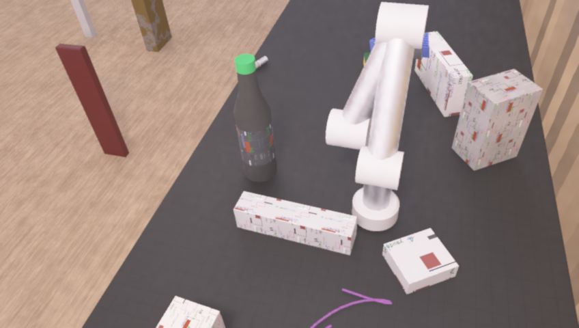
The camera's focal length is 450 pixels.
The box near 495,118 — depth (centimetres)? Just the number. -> 71.5
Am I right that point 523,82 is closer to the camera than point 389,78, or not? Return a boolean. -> False
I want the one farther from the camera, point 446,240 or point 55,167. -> point 55,167
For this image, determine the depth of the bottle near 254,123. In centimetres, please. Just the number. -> 71.2
